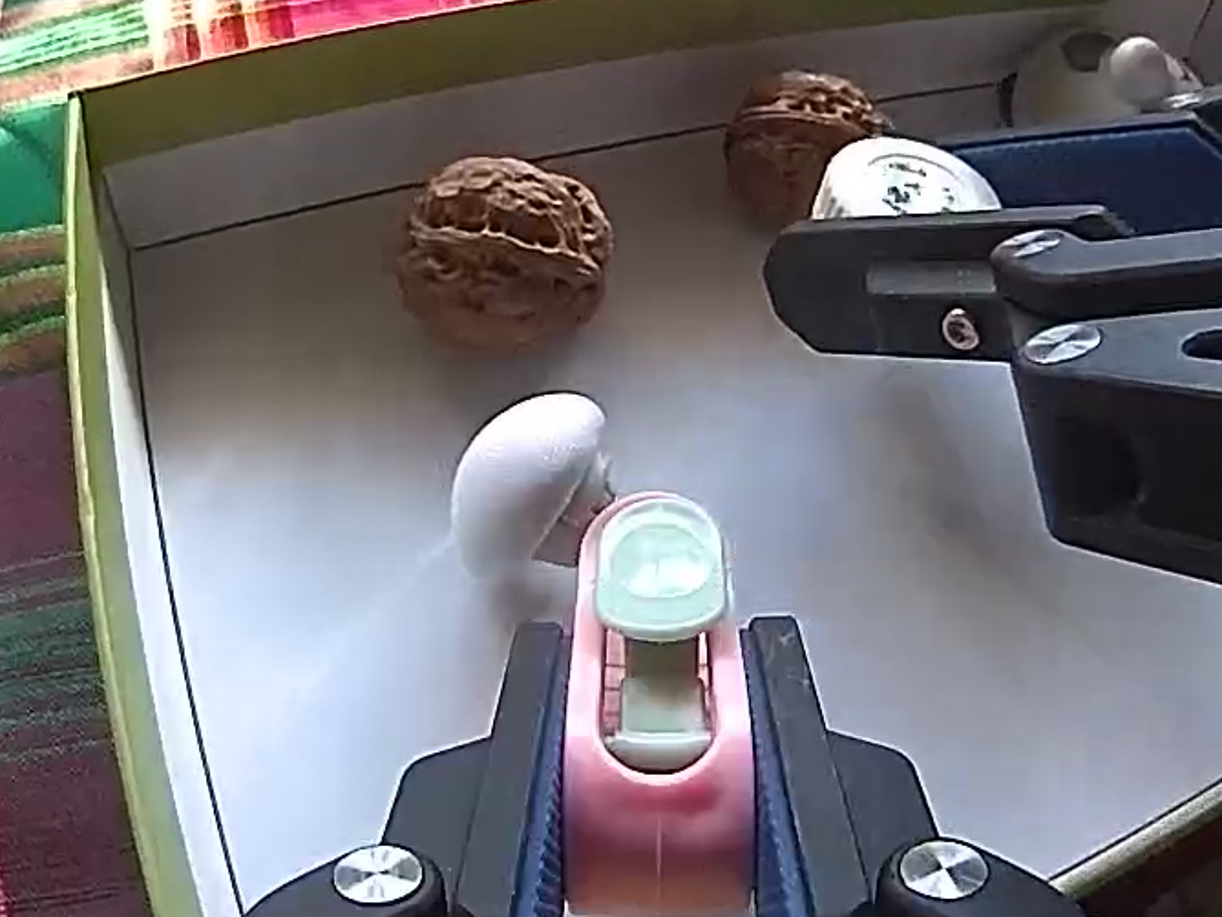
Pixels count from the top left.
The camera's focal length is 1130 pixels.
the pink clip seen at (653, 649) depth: 10.9 cm
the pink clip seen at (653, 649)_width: 1.7 cm
